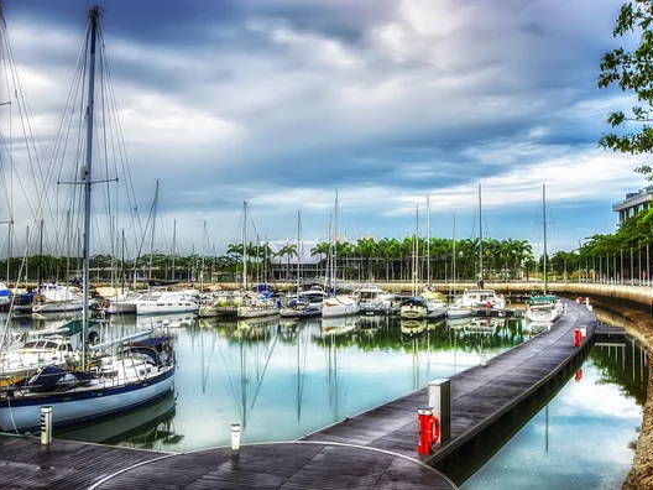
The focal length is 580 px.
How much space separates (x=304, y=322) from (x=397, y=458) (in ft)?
161

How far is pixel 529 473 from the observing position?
15917 millimetres

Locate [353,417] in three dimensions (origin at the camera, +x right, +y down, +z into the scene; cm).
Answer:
(78, 507, 1703)

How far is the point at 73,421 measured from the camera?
19.3 meters

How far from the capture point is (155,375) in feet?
74.8

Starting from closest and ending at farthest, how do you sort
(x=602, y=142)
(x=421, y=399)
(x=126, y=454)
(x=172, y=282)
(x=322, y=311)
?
(x=126, y=454) → (x=602, y=142) → (x=421, y=399) → (x=322, y=311) → (x=172, y=282)

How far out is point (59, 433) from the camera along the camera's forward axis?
1896cm

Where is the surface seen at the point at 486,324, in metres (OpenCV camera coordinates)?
(16.10, 8.02, 58.18)

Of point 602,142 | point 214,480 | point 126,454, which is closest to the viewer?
point 214,480

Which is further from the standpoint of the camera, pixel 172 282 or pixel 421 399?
pixel 172 282

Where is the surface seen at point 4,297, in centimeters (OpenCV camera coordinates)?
(-4184, 683, 7534)

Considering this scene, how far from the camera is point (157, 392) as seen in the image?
23140mm

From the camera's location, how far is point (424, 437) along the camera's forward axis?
1333 centimetres

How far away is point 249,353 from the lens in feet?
134

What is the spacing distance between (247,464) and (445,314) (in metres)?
54.5

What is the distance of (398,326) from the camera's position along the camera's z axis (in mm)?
58140

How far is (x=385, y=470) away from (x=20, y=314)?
67.8 m

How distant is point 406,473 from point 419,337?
38553 mm

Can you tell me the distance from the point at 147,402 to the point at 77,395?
380 cm

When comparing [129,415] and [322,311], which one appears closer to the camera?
[129,415]

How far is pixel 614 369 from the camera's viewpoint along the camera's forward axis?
31918mm

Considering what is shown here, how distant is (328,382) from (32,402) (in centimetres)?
1531

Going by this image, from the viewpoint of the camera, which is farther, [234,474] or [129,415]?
[129,415]
